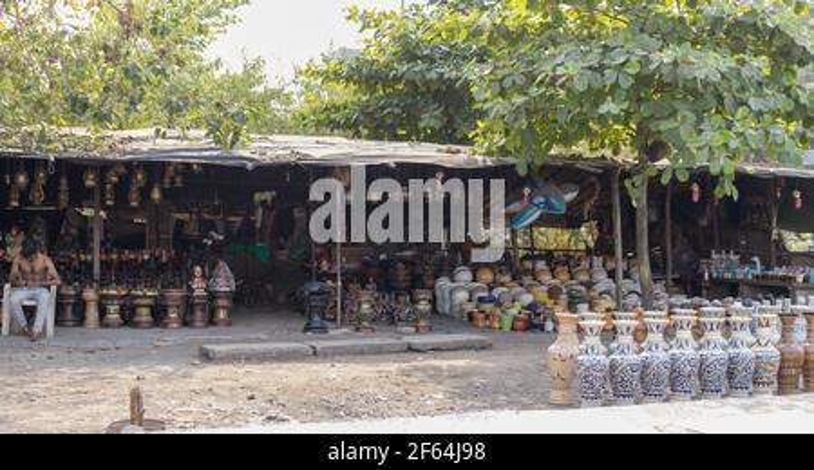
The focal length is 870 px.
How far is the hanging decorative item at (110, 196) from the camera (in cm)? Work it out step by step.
Opposite edges: (109, 182), (109, 206)
Real size: about 30.7 cm
Size in the image = 206 - 182 = 24 px
Depth = focal length * real size / size in the image = 870 * 30.7 / 24 = 1112.9 cm
